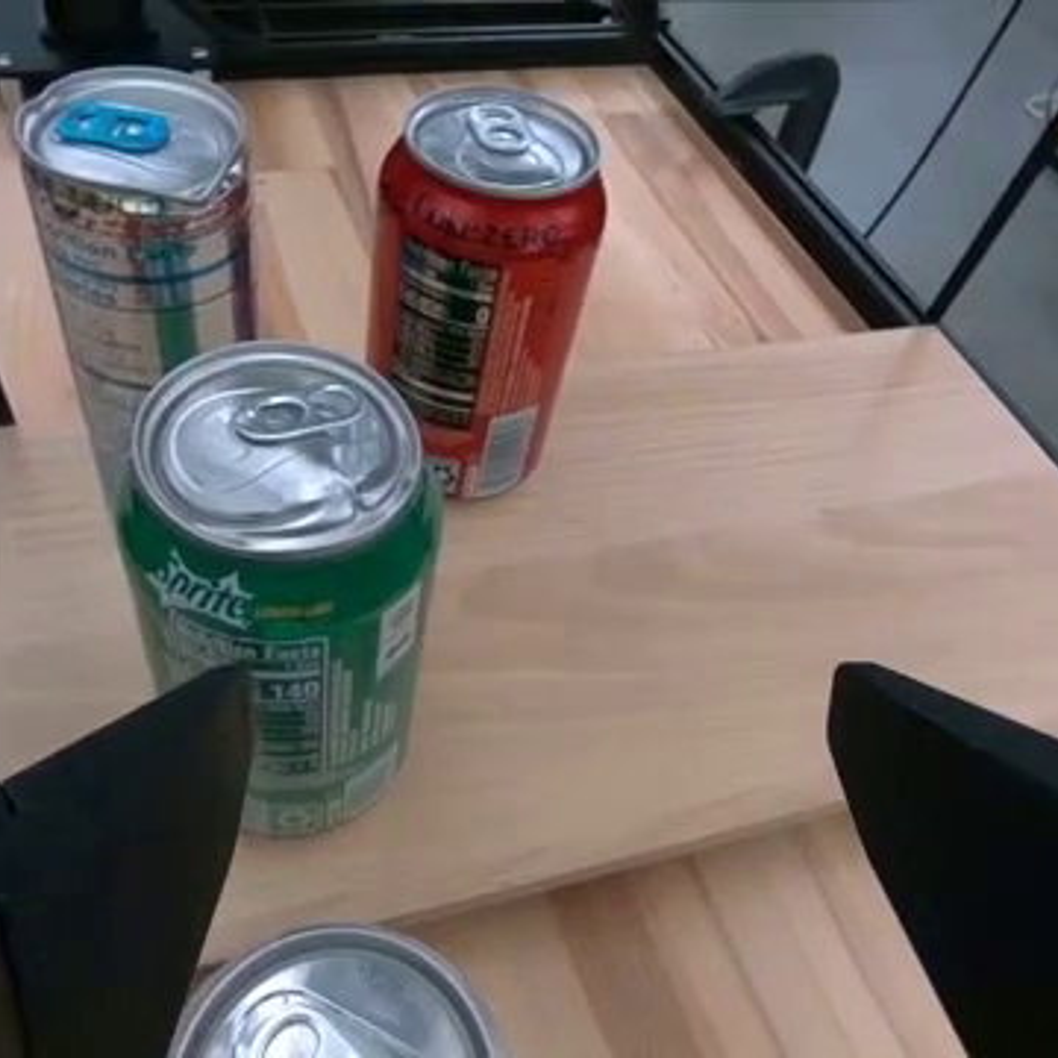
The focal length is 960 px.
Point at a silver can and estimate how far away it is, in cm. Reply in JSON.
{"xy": [139, 260], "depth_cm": 22.3}
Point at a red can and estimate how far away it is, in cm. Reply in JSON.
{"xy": [486, 283], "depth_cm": 25.5}
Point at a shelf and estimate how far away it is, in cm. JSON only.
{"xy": [794, 621], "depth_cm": 32.6}
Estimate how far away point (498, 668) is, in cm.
30.2
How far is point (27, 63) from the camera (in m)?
0.527
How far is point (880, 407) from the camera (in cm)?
40.0
